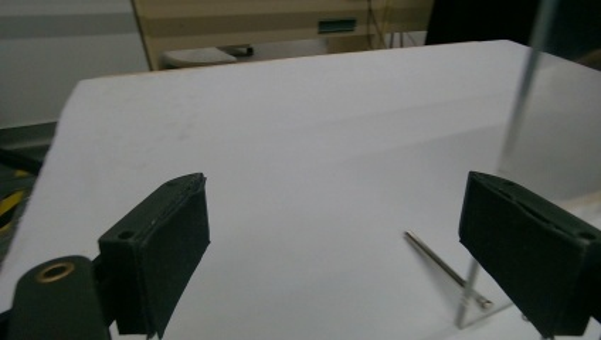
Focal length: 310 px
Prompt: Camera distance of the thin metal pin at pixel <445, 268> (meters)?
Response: Looks like 0.206 meters.

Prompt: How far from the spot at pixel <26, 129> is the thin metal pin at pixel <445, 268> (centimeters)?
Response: Looks like 161.1 centimeters.

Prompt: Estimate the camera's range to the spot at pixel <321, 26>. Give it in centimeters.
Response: 152.3 centimeters from the camera.

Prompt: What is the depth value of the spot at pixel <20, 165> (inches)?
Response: Looks like 43.5 inches.

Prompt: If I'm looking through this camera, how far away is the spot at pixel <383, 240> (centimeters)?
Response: Roughly 22.5 centimeters.

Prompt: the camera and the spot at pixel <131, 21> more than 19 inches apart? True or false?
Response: true

